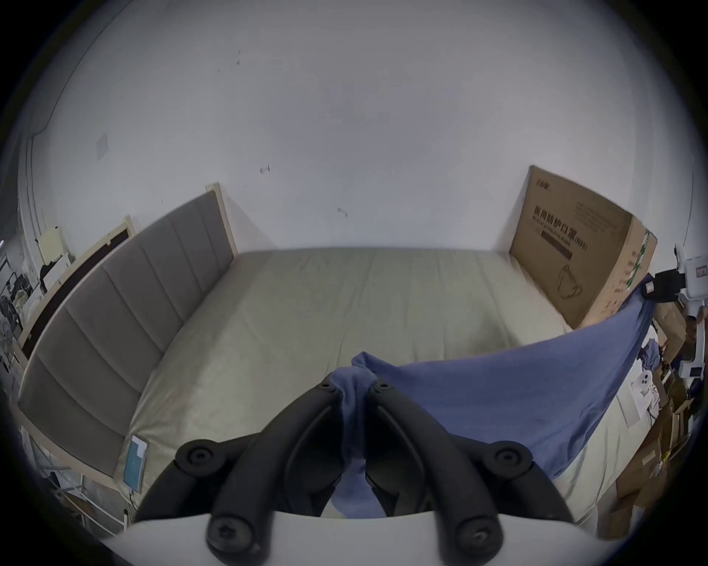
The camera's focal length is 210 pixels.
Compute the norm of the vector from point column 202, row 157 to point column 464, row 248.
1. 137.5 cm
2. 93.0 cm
1.
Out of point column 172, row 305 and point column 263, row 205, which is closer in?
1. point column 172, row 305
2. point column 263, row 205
1.
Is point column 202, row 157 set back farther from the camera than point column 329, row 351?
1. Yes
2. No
1.
